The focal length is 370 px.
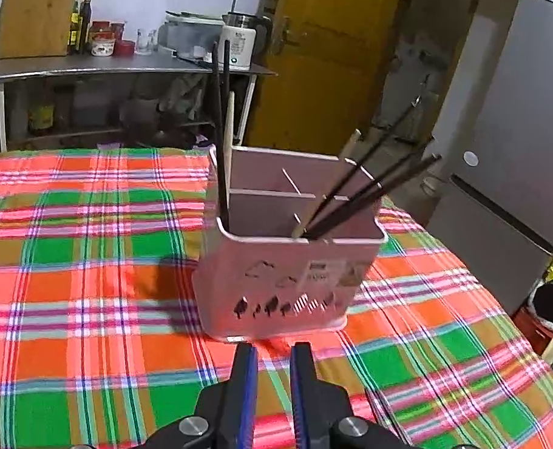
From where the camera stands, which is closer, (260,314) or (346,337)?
(260,314)

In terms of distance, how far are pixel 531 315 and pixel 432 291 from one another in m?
1.112

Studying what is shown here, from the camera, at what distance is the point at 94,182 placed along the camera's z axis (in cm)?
49.0

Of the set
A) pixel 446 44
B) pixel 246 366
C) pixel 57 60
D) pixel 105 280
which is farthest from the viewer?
pixel 446 44

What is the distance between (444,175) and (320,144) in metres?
1.441

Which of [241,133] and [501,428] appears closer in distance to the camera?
[501,428]

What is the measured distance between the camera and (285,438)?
9.69 inches

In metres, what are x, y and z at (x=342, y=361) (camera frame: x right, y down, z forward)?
(0.061, 0.125, 0.324)

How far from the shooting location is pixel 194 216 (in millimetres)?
439

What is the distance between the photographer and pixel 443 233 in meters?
1.322

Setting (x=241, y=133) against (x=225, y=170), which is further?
(x=241, y=133)

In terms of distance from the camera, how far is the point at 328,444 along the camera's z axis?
0.231 ft

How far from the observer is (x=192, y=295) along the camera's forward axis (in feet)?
1.165

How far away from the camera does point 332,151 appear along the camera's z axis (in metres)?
2.281

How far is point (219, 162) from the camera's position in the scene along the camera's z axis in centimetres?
27.1

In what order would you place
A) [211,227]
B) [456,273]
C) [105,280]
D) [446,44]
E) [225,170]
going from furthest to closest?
[446,44], [456,273], [105,280], [211,227], [225,170]

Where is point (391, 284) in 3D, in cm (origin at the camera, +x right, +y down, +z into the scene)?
(14.1, 7.3, 43.8)

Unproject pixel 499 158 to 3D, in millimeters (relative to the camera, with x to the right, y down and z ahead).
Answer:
(763, -244, 1106)

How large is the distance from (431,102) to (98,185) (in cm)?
395.6

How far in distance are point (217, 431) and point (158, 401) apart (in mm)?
205

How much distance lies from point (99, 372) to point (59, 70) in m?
1.135

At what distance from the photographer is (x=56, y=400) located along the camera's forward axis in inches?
8.51

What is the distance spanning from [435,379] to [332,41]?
1.817 metres
